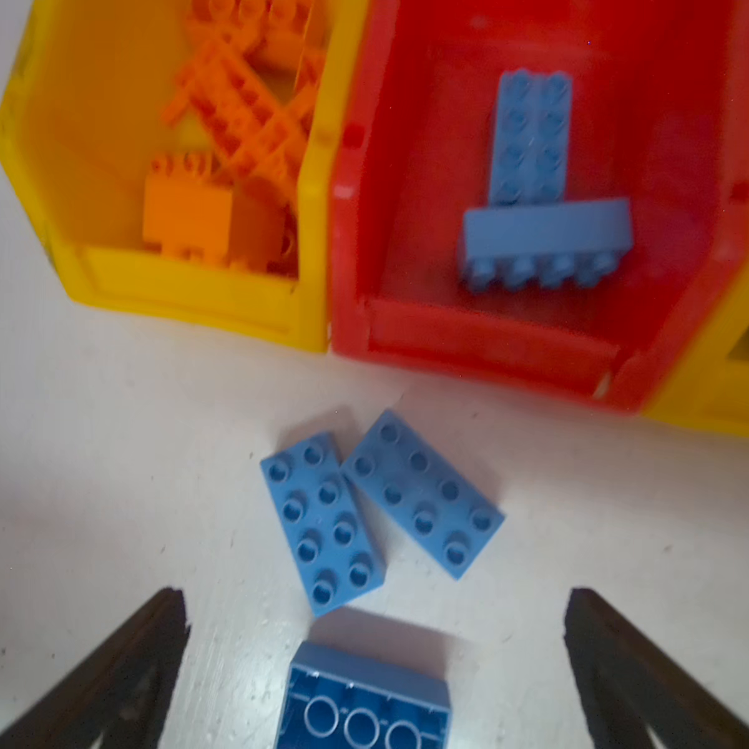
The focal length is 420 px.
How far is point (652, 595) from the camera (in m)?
0.18
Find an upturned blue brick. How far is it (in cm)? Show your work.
Position in the image: (366, 700)
Endpoints: (286, 693), (449, 726)
Size in pixels = sqrt((449 - 286)^2 + (726 - 693)^2) = 166 px
Real size ≈ 6.6 cm
Distance from the camera = focal length * real size / size in pixels = 420 * 6.6 / 166 = 16.7 cm
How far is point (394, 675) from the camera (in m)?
0.18
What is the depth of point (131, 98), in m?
0.19
